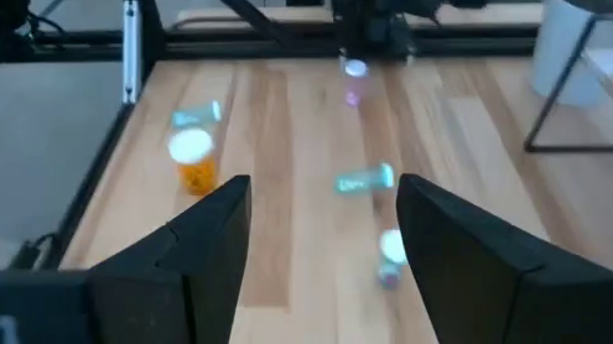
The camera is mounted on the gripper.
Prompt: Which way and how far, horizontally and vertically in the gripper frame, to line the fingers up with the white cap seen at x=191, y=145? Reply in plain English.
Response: The gripper should go 116 millimeters to the left and 117 millimeters down.

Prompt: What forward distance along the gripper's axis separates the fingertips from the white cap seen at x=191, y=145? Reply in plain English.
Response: I'd say 298 millimeters.

